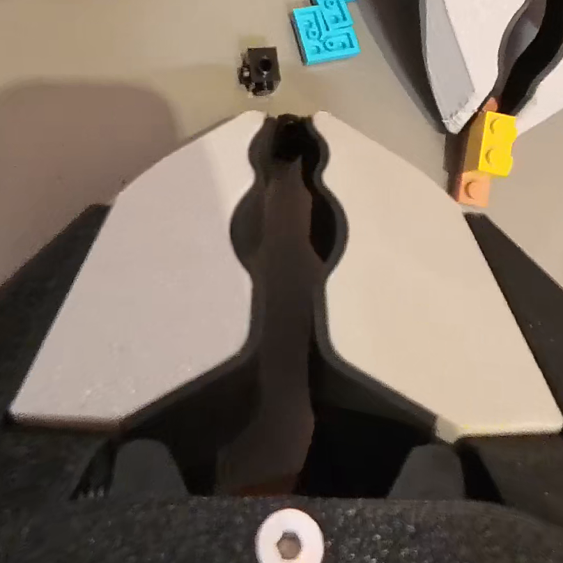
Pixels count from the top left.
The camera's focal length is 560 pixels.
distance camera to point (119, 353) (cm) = 7.5
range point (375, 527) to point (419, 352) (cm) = 2.4
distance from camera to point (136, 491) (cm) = 6.3
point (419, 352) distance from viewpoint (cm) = 7.6
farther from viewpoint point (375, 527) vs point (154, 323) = point (154, 323)
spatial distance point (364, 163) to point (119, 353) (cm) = 5.7
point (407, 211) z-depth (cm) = 9.6
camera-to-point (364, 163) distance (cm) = 10.6
